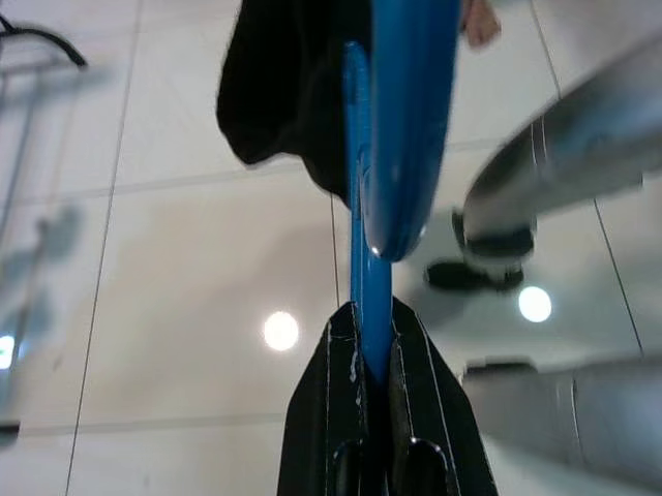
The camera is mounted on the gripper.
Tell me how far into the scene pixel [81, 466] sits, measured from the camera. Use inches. Estimated at 30.7 inches.
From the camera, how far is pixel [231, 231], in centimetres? It's roughly 89.4 centimetres from the lens.
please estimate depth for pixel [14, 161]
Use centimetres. It's roughly 103.5 centimetres from the lens.
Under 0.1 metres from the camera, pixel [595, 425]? No
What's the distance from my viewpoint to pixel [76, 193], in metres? I'd say 0.979 metres.
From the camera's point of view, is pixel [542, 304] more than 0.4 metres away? Yes
